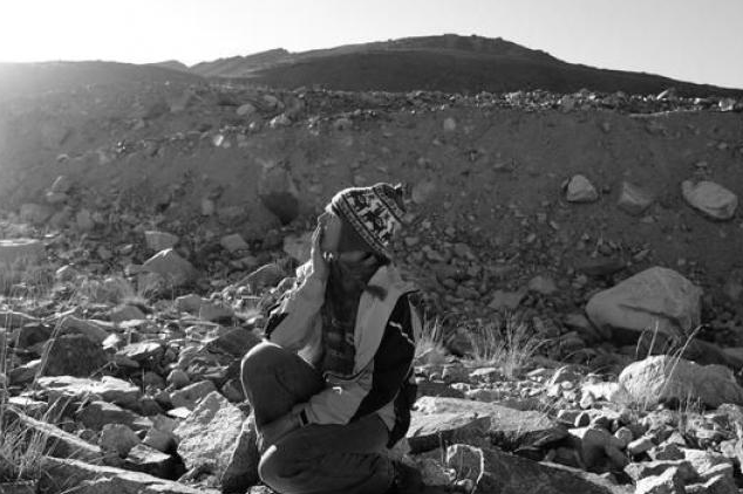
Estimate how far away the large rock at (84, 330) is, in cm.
471.9
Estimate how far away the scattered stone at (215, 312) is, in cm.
607.4
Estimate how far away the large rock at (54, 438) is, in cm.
298.6
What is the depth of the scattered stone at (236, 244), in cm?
853.1
